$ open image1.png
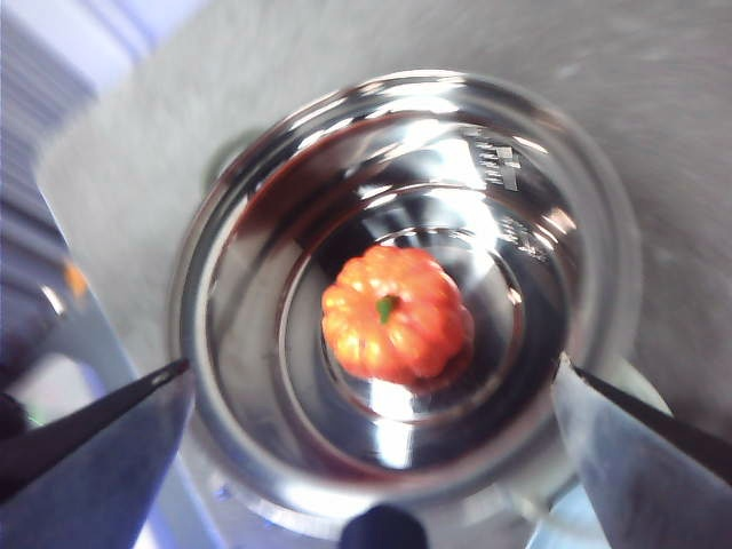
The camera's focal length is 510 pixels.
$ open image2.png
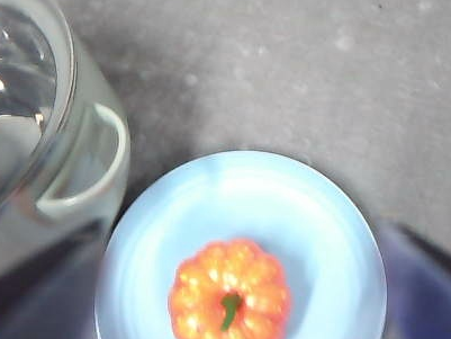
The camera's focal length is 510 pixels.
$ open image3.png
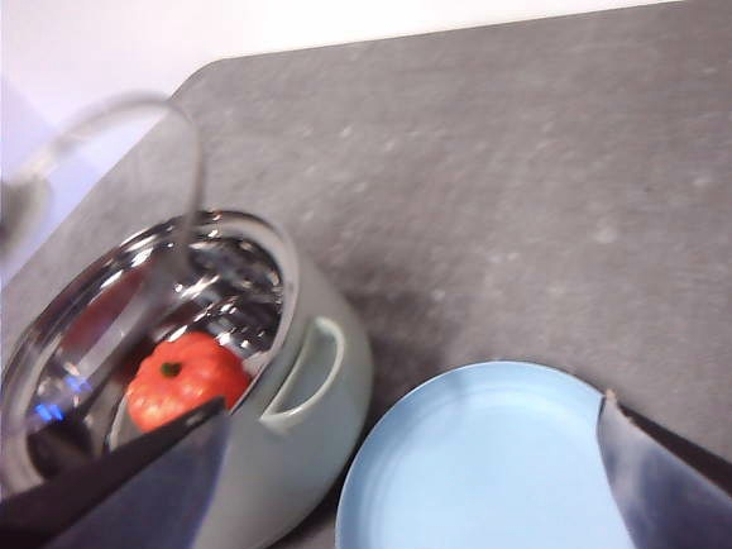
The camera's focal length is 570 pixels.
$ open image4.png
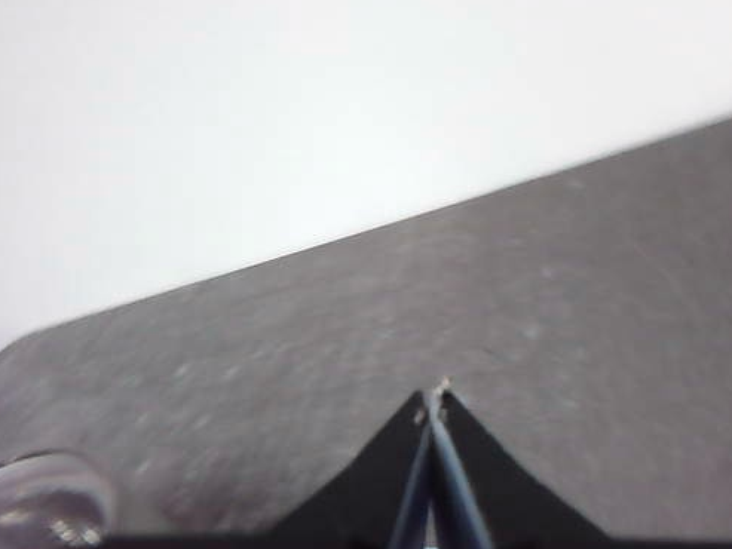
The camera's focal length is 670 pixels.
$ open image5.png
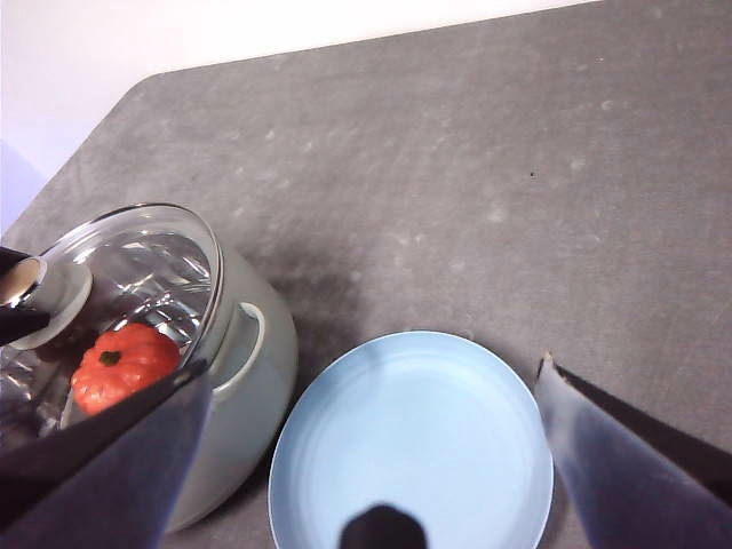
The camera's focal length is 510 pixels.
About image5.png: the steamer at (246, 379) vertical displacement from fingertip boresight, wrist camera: down: 10.8 cm
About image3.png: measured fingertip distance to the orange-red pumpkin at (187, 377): 29.4 cm
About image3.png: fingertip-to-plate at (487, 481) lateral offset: right: 4.9 cm
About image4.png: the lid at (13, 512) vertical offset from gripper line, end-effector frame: down: 23.1 cm
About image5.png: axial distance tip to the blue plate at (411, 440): 19.6 cm
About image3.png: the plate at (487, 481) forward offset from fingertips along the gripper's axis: 19.4 cm
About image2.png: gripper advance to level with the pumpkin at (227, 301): 13.8 cm
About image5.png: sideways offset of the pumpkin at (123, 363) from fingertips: left: 18.5 cm
